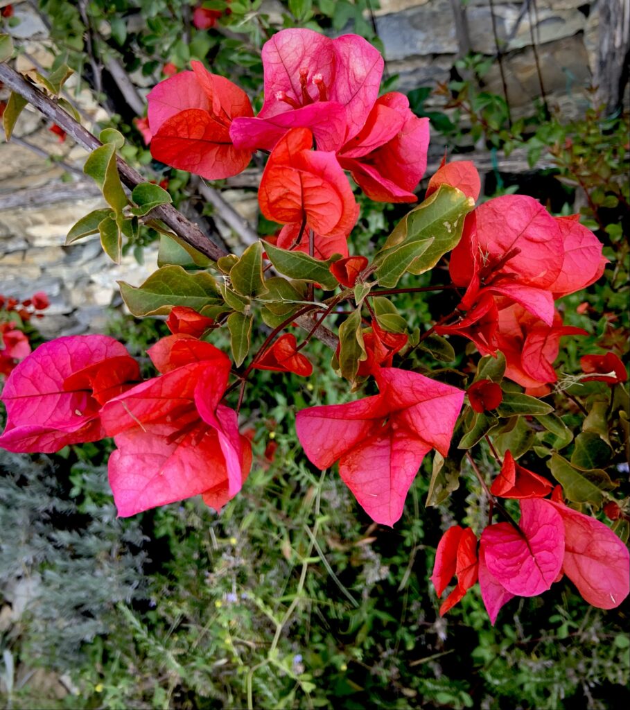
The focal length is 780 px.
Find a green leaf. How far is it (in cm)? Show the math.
Location: (170, 292)
Edge pixels: (123, 297), (216, 287)
Apparent size = √((216 - 123)² + (297 - 287)²) = 94 px
Physical size ≈ 4.2 cm
Depth = focal length · physical size / apparent size = 780 · 4.2 / 94 = 34.9 cm
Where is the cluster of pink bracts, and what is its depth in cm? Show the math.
Location: (293, 129)
Edge pixels: (148, 110), (425, 154)
Apparent size = √((425 - 148)² + (154 - 110)²) = 280 px
Physical size ≈ 12.2 cm
Depth = focal length · physical size / apparent size = 780 · 12.2 / 280 = 34.0 cm
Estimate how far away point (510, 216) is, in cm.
34.4
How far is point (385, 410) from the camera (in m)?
0.349
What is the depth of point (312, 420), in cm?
34.4
